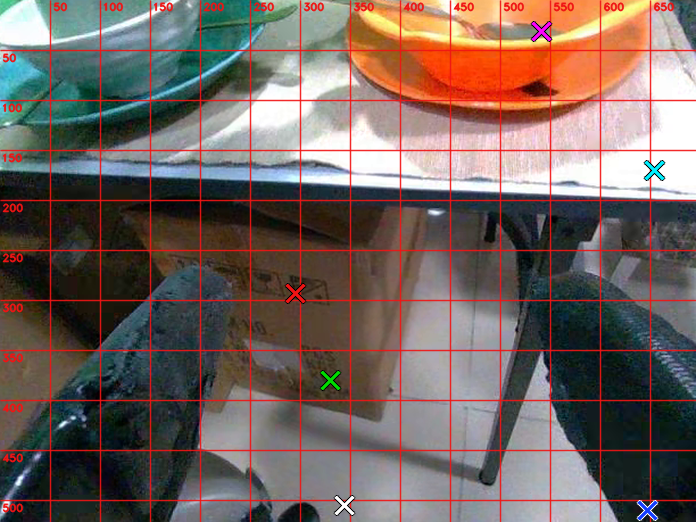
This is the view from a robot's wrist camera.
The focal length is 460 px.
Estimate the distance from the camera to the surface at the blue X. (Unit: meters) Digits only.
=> 0.068
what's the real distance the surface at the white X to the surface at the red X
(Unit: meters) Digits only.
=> 0.420
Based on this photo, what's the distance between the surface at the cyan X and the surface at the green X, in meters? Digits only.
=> 0.640
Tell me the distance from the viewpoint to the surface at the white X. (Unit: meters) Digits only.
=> 0.795
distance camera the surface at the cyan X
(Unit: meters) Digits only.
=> 0.243
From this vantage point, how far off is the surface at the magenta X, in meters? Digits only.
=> 0.340
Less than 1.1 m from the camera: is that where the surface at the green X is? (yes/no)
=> yes
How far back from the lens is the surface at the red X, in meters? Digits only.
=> 0.622
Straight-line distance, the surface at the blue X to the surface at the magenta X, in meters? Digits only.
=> 0.359
